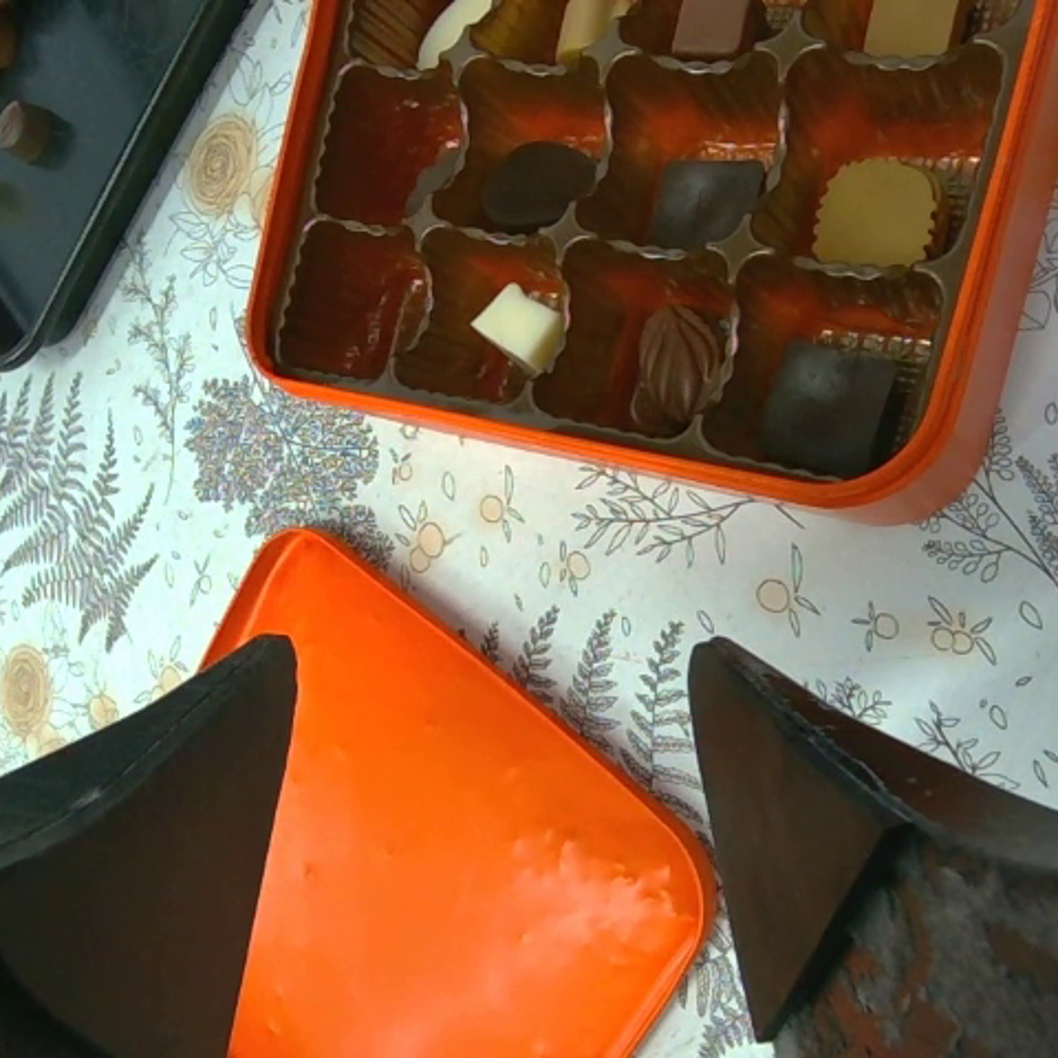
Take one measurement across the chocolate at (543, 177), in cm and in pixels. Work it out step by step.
Physical span ~ 2.8 cm
Edges: (493, 224), (572, 151)
Span in pixels = sqrt((572 - 493)**2 + (224 - 151)**2) = 108 px
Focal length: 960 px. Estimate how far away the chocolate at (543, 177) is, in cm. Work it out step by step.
Distance from the camera = focal length * physical span / span in pixels = 960 * 2.8 / 108 = 24.9 cm
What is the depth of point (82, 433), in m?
0.402
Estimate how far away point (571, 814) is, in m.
0.263
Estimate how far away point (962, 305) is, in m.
0.170
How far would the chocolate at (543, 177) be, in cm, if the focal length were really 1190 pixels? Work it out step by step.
Distance from the camera = focal length * physical span / span in pixels = 1190 * 2.8 / 108 = 30.9 cm
